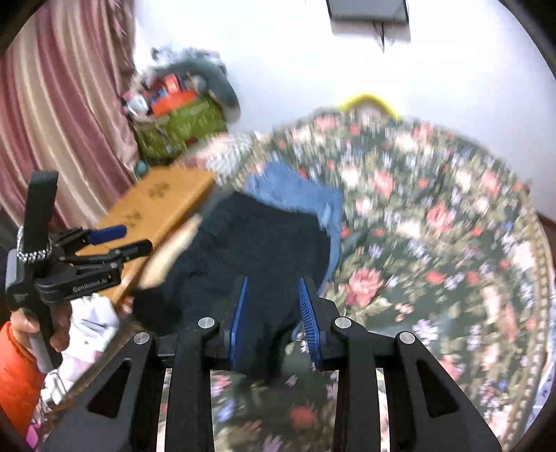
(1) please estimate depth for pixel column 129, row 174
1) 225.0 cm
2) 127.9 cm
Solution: 2)
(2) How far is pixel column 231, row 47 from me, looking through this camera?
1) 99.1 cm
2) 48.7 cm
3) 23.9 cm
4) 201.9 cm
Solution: 1)
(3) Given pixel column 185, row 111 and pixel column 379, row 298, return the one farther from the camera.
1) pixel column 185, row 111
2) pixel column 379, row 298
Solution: 1)
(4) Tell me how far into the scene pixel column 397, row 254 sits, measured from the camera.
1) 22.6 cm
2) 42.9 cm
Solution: 1)
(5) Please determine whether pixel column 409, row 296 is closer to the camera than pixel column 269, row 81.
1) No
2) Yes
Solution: 2)
